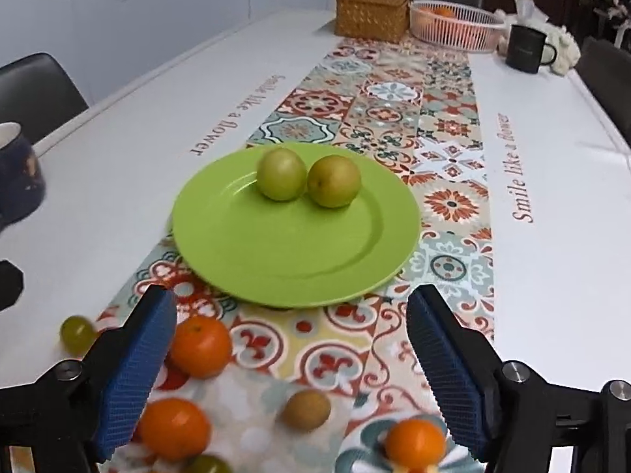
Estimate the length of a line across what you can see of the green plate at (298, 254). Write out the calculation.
Actual size ≈ 20.9 cm
Edge pixels: (173, 225), (420, 225)
Size in the image = 420 - 173 = 247 px
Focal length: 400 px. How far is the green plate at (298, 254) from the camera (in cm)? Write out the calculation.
Distance = focal length · actual size / size in the image = 400 · 20.9 / 247 = 33.8 cm
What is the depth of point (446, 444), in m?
0.193
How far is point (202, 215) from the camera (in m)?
0.351
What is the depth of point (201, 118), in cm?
54.0
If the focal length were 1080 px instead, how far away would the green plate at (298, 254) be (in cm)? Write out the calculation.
Distance = focal length · actual size / size in the image = 1080 · 20.9 / 247 = 91.4 cm
